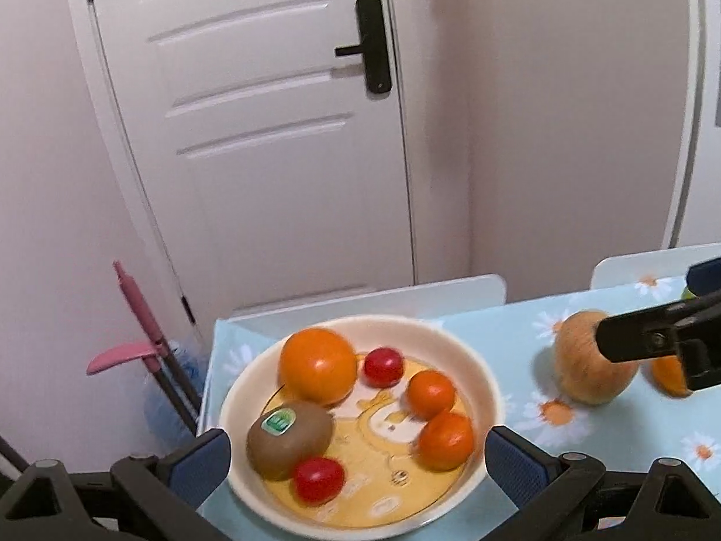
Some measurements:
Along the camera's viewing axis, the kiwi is 27.4 cm out.
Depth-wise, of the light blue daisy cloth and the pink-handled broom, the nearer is the light blue daisy cloth.
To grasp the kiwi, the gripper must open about 4.1 cm.
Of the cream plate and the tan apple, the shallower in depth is the tan apple.
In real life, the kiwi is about 6.5 cm long.
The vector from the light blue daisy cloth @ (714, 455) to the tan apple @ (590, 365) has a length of 13.9 cm.
